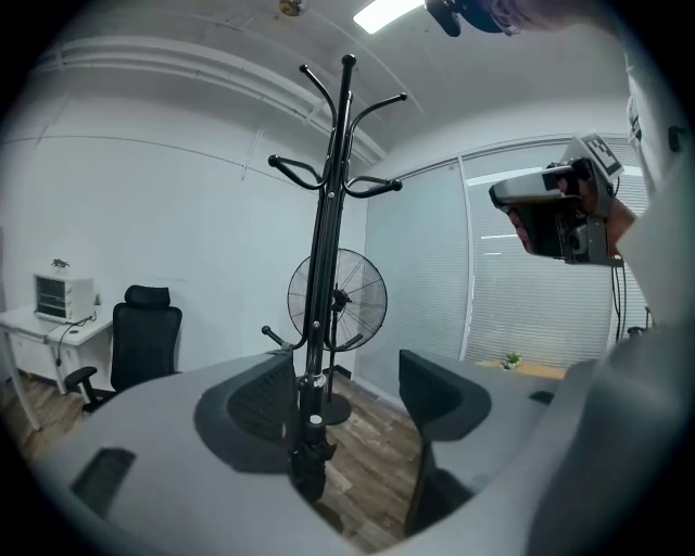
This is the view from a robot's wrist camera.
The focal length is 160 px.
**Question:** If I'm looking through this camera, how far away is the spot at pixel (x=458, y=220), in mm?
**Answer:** Close to 1143 millimeters.

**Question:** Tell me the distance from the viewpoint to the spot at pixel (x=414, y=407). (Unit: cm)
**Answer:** Depth: 6.6 centimeters.

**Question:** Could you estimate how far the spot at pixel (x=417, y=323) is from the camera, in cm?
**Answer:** Depth: 133.8 centimeters.

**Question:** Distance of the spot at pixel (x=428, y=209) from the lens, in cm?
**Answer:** Close to 134.4 centimeters.

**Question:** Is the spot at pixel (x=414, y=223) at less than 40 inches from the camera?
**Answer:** no

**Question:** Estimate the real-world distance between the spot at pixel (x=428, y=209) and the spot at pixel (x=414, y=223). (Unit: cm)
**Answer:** My estimate is 18.5 centimeters.

